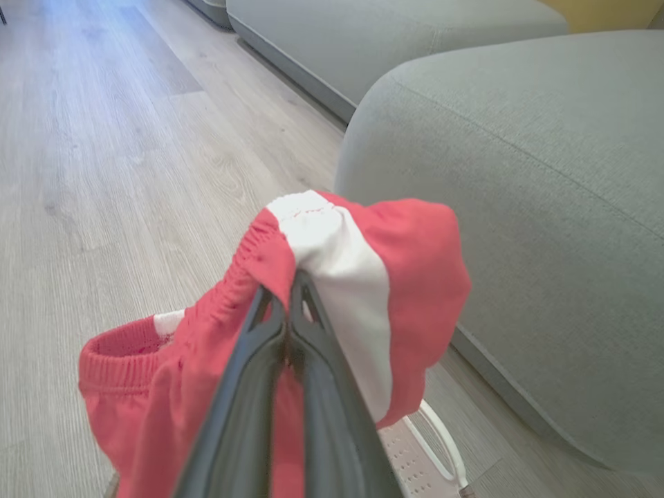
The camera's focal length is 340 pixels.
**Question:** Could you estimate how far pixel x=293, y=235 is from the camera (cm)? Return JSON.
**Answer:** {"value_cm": 10.5}

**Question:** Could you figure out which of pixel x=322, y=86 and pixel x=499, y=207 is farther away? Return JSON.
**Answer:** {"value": "pixel x=322, y=86"}

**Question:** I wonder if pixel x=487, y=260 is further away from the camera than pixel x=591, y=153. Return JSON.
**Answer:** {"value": true}

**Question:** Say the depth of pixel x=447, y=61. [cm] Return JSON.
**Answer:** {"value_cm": 48.6}

